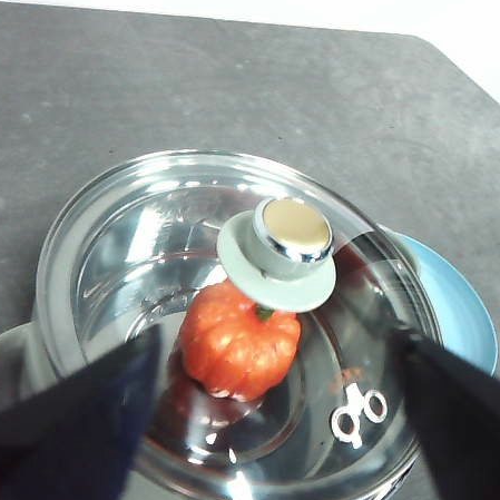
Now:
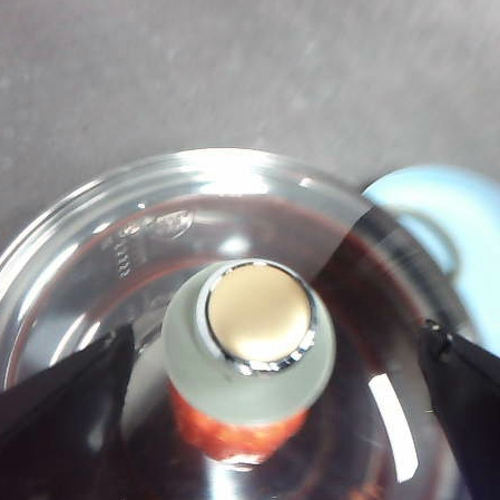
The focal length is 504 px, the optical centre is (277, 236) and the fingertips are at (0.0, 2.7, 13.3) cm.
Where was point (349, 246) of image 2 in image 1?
[347, 254]
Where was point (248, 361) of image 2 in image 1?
[290, 250]
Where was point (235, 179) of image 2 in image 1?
[264, 180]
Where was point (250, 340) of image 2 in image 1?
[290, 241]
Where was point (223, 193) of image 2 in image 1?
[251, 189]
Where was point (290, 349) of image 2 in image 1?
[316, 251]
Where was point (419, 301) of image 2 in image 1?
[398, 312]
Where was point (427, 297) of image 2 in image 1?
[405, 311]
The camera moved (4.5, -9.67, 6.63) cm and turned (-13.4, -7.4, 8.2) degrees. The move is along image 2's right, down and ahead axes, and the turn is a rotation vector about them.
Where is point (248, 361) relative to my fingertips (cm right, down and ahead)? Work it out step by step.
Same point in image 1: (290, 250)
Lens distortion: small
Without the rotation = (290, 250) rotated by (13.4, 7.4, -8.2) degrees = (350, 123)
Parallax in y = 123 − 361 = -238 px
Pixels from centre = 123 − 236 = -113 px
Depth = (focal length × move down − pixels from centre × move ahead) ÷ parallax = (504 × (-9.67) − (-113) × 6.63) ÷ (-238) = (-4873.68 − (-749.19)) ÷ (-238) = -4124.49 ÷ (-238) = 17.3 cm
Right of the camera = (x − centre x) × depth ÷ focal length = (248 − 277) × 17.3 ÷ 504 = -1.0 cm
Down from the camera = (y − centre y) × depth ÷ focal length = (361 − 236) × 17.3 ÷ 504 = 4.3 cm
Offset = (right, down, depth) − fingertips = (-1.0, 4.3, 17.3) − (0.0, 2.7, 13.3) = (-1.0, 1.6, 4.0) cm
Between the fingers? no
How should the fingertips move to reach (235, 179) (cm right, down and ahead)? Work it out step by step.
Same point in image 1: (264, 180)
Lens distortion: small
Without the rotation = (264, 180) rotated by (13.4, 7.4, -8.2) degrees = (313, 53)
Parallax in y = 53 − 179 = -126 px
Pixels from centre = 53 − 236 = -183 px
Depth = (focal length × move down − pixels from centre × move ahead) ÷ parallax = (504 × (-9.67) − (-183) × 6.63) ÷ (-126) = (-4873.68 − (-1213.29)) ÷ (-126) = -3660.39 ÷ (-126) = 29.1 cm
Right of the camera = (x − centre x) × depth ÷ focal length = (235 − 277) × 29.1 ÷ 504 = -2.4 cm
Down from the camera = (y − centre y) × depth ÷ focal length = (179 − 236) × 29.1 ÷ 504 = -3.3 cm
Offset = (right, down, depth) − fingertips = (-2.4, -3.3, 29.1) − (0.0, 2.7, 13.3) = (-2.4, -6.0, 15.8) cm
Between the fingers? no
